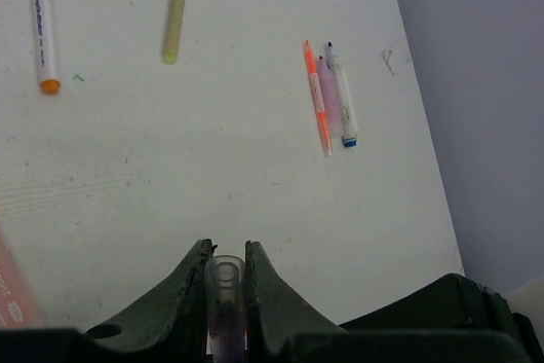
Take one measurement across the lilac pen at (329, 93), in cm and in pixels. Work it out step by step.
True size: about 10.1 cm
Edge pixels: (322, 57), (338, 137)
Apparent size = sqrt((338 - 322)^2 + (137 - 57)^2) = 82 px
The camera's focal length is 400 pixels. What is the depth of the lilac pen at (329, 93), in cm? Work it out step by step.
Distance = focal length * true size / apparent size = 400 * 10.1 / 82 = 49.3 cm
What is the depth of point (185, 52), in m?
0.36
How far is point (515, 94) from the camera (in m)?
0.63
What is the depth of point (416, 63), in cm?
74.3
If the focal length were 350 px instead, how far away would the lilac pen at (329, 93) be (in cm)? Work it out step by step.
Distance = focal length * true size / apparent size = 350 * 10.1 / 82 = 43.1 cm
